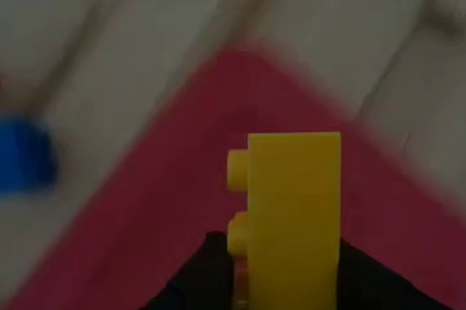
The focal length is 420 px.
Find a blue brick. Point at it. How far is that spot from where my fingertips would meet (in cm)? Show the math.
Where the fingertips would meet: pixel (278, 255), depth ≈ 11.0 cm
Blue brick: pixel (13, 145), depth ≈ 18.4 cm
Ahead = object depth - fingertip depth = 18.4 - 11.0 = 7.4 cm
Right of the fingertips ≈ -11.1 cm
Down from the fingertips ≈ -3.6 cm
Distance = sqrt(ahead^2 + right^2 + down^2) = sqrt(7.4^2 + (-11.1)^2 + (-3.6)^2) = 13.8 cm
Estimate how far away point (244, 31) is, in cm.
22.0
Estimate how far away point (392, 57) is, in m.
0.22
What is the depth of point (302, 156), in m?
0.09
